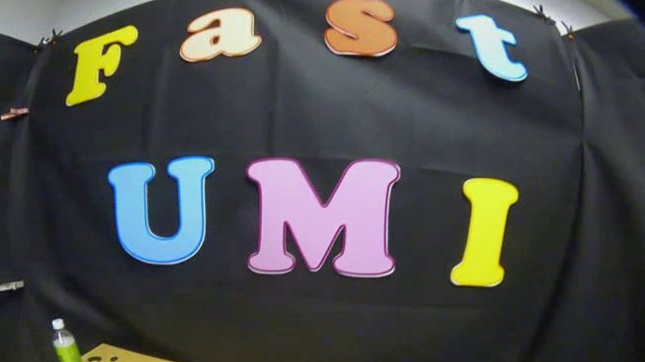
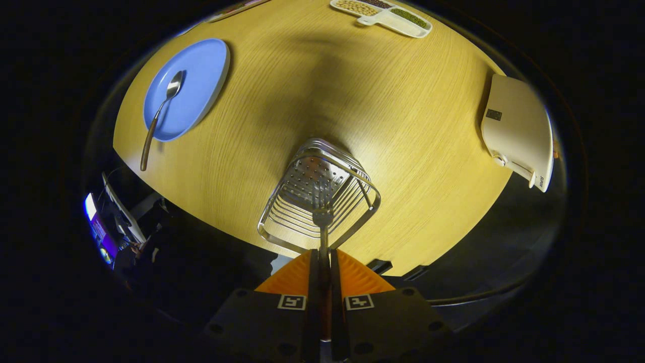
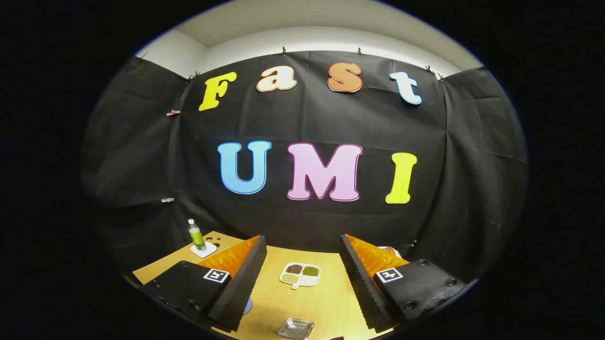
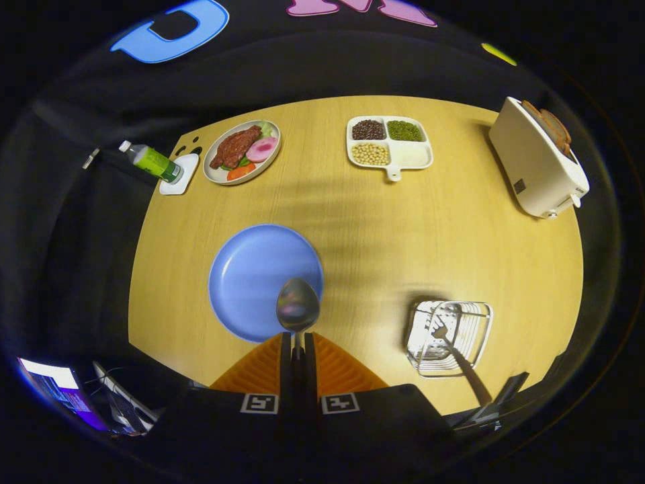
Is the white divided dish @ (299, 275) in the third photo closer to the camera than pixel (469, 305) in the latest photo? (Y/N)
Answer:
N
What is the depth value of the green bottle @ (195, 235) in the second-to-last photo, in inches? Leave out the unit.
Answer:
23.1
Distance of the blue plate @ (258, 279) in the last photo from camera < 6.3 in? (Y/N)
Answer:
N
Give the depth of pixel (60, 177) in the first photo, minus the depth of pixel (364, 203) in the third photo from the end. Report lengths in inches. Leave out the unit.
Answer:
23.1
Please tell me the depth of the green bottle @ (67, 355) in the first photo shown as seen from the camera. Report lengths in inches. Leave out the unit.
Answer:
19.9
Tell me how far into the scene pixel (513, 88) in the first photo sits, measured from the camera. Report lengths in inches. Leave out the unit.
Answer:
29.7
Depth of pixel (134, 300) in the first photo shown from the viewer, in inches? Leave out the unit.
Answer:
31.3
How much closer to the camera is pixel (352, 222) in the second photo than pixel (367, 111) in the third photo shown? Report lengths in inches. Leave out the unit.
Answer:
16.4
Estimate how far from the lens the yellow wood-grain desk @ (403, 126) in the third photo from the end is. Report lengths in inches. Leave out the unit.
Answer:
7.1
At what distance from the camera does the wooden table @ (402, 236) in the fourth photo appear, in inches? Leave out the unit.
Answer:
12.7
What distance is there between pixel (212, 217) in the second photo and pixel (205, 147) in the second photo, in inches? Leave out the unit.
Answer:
5.9
